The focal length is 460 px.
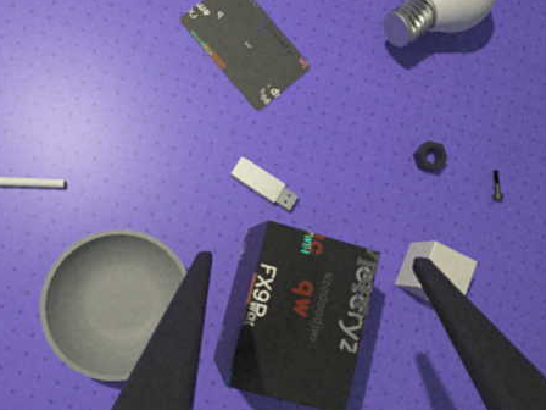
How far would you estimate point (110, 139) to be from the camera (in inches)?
11.74

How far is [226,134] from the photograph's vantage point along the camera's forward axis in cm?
31.6

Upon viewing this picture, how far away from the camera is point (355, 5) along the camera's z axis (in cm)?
35.1

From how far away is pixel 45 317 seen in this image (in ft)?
0.830

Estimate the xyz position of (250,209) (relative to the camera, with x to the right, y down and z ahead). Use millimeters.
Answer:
(-16, 3, 314)

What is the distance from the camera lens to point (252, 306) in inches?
9.29

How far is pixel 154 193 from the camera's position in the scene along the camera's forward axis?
0.986 feet

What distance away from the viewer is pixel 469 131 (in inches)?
14.15

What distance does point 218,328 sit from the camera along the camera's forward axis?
0.981 ft

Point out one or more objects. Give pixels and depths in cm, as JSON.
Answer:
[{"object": "bowl", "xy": [107, 300], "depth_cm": 28.2}, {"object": "plug", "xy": [263, 183], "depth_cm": 31.1}, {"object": "box", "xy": [296, 316], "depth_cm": 24.1}, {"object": "nut", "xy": [436, 153], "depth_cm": 34.5}, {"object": "bolt", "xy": [497, 187], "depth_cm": 35.2}, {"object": "cube", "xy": [443, 259], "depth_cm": 30.6}]

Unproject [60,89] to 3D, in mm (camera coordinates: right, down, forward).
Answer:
(-141, -77, 295)
